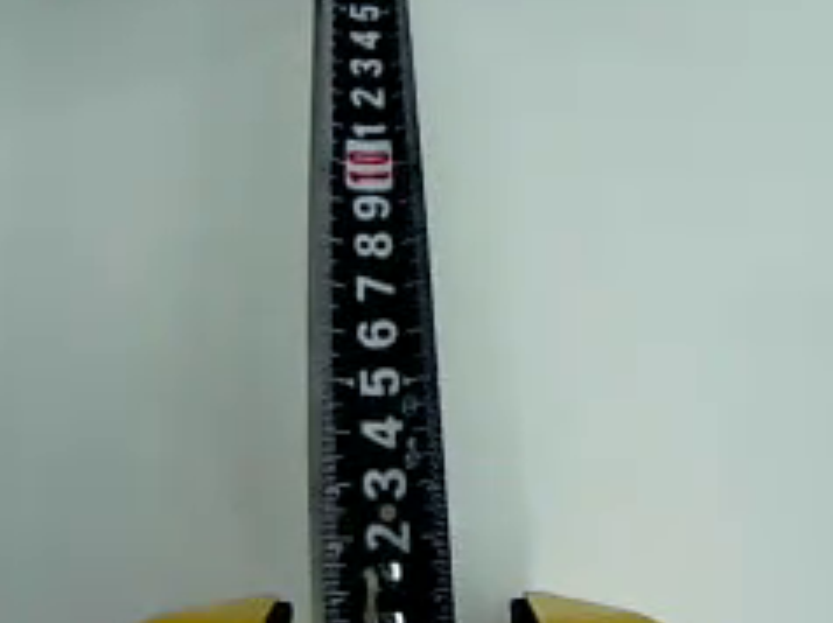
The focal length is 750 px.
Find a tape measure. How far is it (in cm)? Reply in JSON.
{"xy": [376, 393], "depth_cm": 13.5}
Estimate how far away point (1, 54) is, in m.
0.207
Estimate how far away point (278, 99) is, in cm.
18.8
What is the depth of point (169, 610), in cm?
13.3
